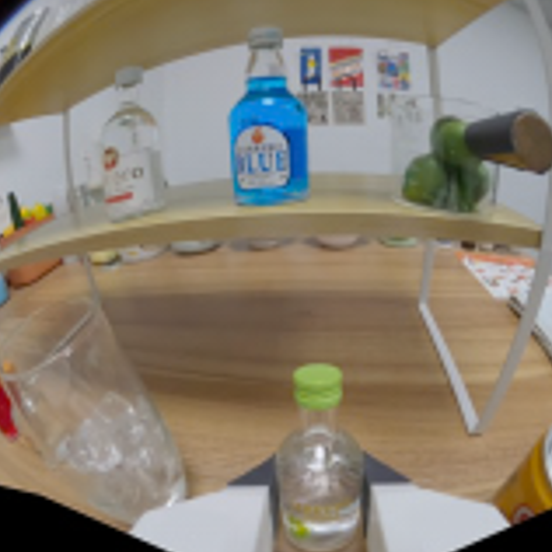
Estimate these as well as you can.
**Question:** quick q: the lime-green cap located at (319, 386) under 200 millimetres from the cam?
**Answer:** Yes

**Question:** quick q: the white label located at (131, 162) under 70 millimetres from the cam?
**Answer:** No

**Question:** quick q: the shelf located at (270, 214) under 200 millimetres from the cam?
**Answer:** Yes

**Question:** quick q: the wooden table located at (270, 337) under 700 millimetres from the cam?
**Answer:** Yes

